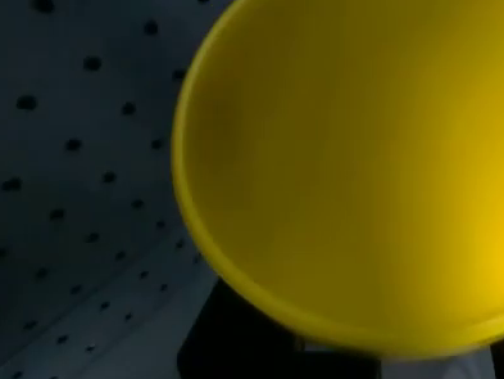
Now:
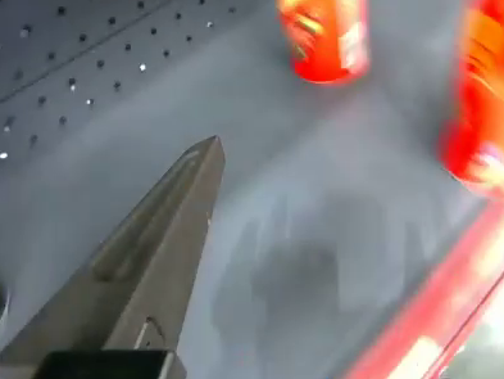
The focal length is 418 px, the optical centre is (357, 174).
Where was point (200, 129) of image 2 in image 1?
out of view
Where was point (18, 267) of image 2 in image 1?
out of view
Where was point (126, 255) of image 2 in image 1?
on the gripper
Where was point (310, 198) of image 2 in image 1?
out of view
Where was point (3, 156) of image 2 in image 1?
out of view
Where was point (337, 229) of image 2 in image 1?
out of view
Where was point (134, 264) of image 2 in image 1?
on the gripper
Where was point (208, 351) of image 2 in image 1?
out of view
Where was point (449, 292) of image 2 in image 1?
out of view
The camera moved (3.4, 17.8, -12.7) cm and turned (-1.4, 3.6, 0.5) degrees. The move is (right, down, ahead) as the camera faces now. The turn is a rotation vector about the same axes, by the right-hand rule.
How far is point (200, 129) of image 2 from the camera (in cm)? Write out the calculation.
In image 1: out of view, so can't triangulate
Depth ≈ 35.0 cm
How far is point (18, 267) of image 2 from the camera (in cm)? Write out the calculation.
In image 1: out of view, so can't triangulate
Depth ≈ 29.0 cm
